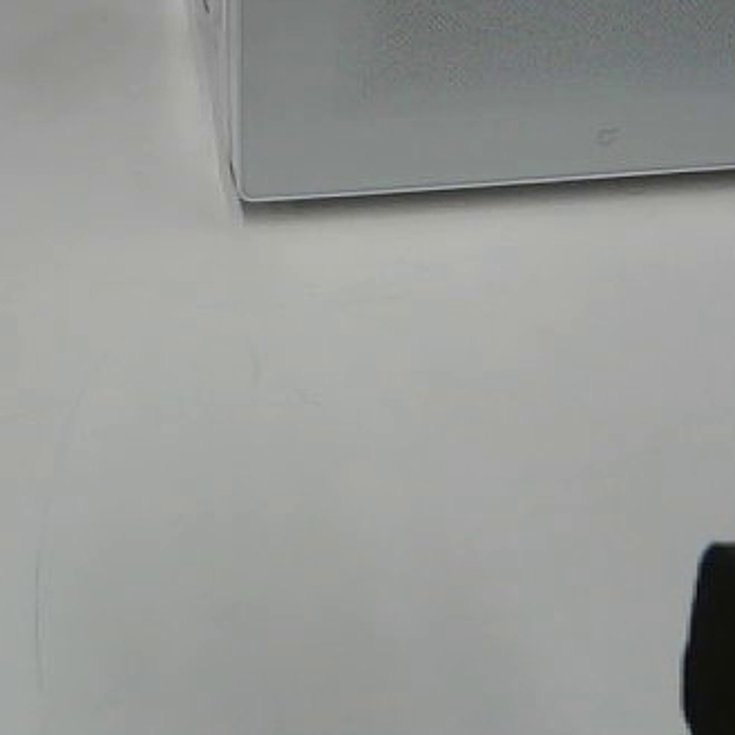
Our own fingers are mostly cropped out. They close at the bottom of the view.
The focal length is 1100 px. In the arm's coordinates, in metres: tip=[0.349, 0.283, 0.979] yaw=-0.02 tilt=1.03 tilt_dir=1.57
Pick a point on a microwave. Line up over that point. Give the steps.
Microwave: at (606, 48)
Spot straight below the gripper: below the picture
Offset right in the picture ≈ 0.152 m
Offset up in the picture ≈ 0.383 m
Picture right, in the arm's axes = (cos(yaw), sin(yaw)) = (cos(-0.02), sin(-0.02)) = (1.000, -0.020)
Picture up, in the arm's axes = (-sin(yaw), cos(yaw)) = (0.020, 1.000)
Move = offset right × picture right + offset up × picture up = 0.152 × (1.000, -0.020) + 0.383 × (0.020, 1.000) = (0.160, 0.380) m
New position = tip + move = (0.349, 0.283) + (0.160, 0.380) = (0.509, 0.663) m
Distance to move = √(0.160² + 0.380²) = 0.412 m
Lined up before moving (within 0.02 m)? 0.412 ≥ 0.02, so no
